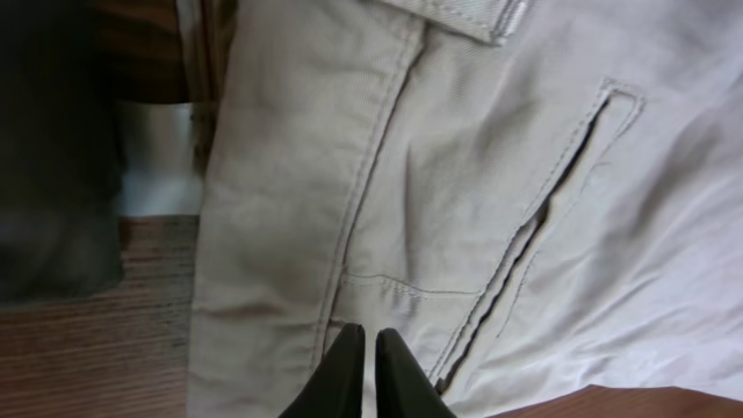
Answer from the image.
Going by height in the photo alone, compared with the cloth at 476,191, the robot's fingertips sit lower.
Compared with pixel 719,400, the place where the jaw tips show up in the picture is higher.
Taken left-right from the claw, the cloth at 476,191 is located 1.2 inches to the right.
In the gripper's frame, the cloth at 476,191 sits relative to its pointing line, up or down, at 1.2 inches up.
